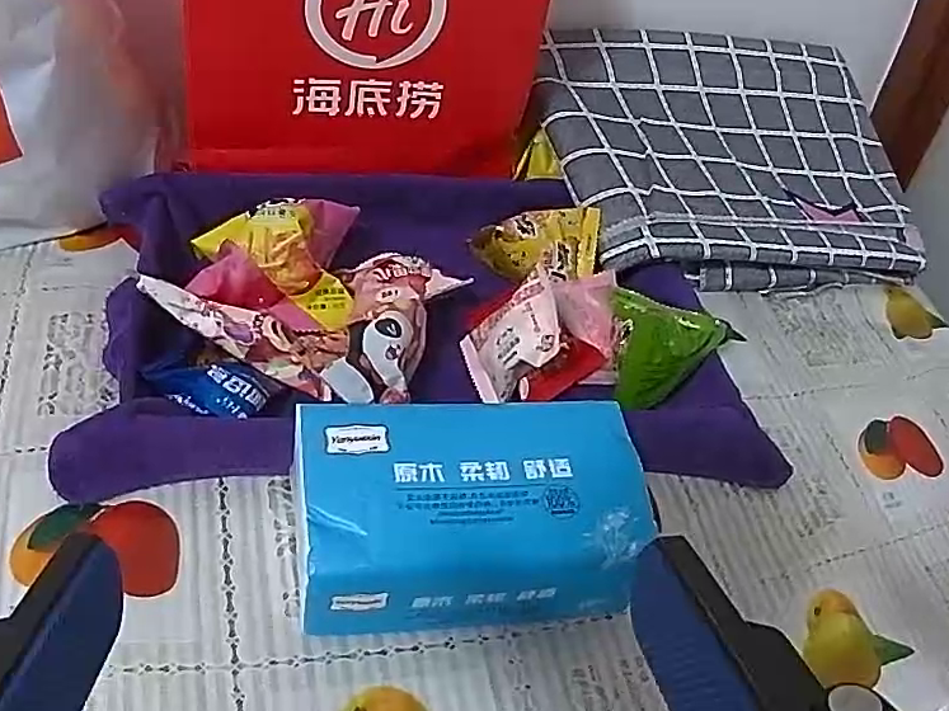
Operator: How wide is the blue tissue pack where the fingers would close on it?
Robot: 0.099 m
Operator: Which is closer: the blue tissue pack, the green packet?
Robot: The blue tissue pack
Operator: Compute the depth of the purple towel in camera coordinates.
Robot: 0.352 m
